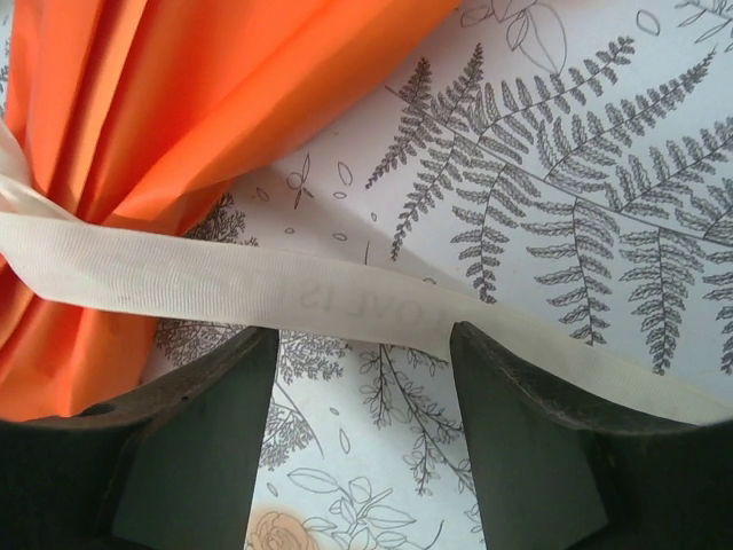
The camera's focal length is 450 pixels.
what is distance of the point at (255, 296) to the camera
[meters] Looks like 0.141 m.
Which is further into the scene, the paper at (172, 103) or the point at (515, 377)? The paper at (172, 103), I'd say.
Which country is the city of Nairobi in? Kenya
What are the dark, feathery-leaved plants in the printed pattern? Fern fronds
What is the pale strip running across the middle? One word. Ribbon
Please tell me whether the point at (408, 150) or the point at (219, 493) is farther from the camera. The point at (408, 150) is the more distant one.
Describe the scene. A gathered, bright orange sheet of material sits at the upper left, with a cream band around it that stretches across the picture. Beneath is a white surface printed with dark ferns and other plants. Two dark gripper fingers reach in from the bottom edge.
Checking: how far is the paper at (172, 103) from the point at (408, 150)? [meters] It's about 0.079 m.
